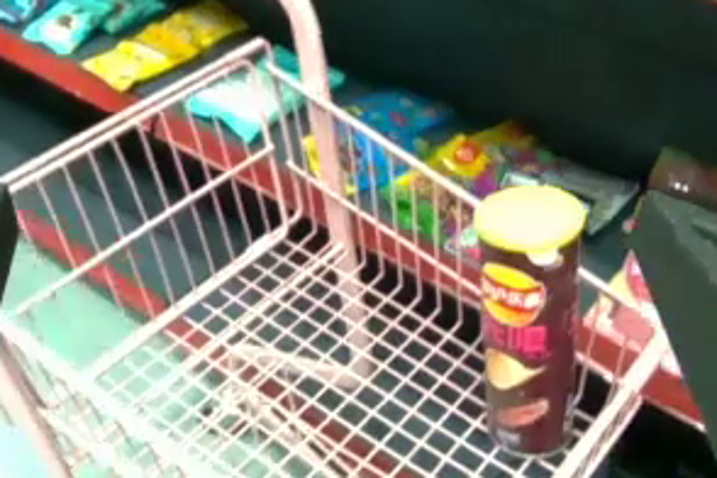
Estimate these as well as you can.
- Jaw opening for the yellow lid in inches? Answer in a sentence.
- The physical width of the yellow lid comes out to 2.6 inches.
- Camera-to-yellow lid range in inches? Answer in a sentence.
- The range from the camera to the yellow lid is 19.8 inches.
